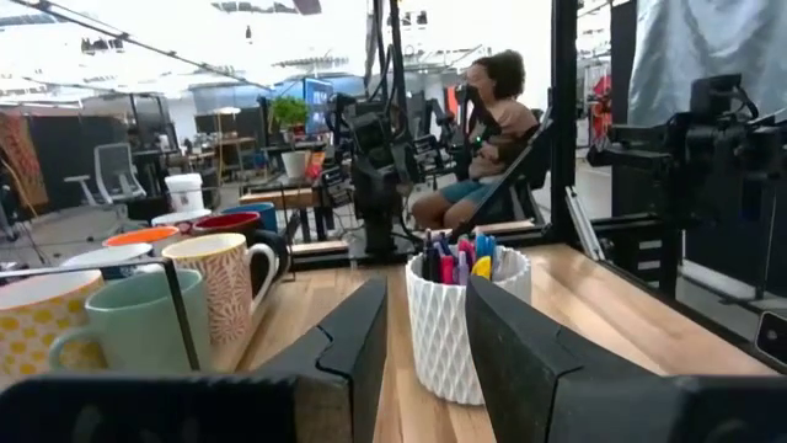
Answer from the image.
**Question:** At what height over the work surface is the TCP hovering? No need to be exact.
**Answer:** 21 cm

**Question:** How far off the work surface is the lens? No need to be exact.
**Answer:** 26 cm

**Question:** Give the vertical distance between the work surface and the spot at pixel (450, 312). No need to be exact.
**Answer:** 10 cm

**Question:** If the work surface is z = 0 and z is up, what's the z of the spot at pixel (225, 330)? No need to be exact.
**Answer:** 6 cm

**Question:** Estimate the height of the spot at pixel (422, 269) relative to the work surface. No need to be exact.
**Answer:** 11 cm

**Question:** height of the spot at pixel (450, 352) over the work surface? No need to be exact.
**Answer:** 6 cm

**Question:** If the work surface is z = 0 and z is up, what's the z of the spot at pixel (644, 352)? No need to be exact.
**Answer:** 0 cm

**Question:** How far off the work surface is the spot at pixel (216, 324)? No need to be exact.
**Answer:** 7 cm

